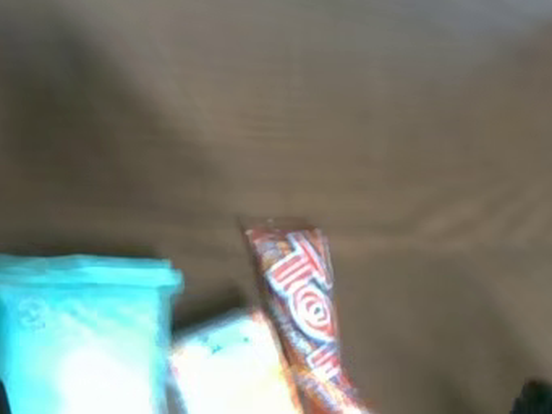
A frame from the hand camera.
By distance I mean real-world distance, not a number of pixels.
d(pixel [67, 214], pixel [402, 201]) ... 23 centimeters
farther target (pixel [75, 110], pixel [470, 28]) ... pixel [470, 28]
pixel [288, 278] camera depth ... 29 centimeters
distance from camera to pixel [402, 201] ... 38 centimeters
measured distance pixel [470, 28] to pixel [288, 278] ... 35 centimeters
pixel [190, 44] distance from viewpoint ... 32 centimeters
pixel [277, 162] / pixel [190, 44] distance ... 9 centimeters
range to pixel [277, 162] ... 33 centimeters
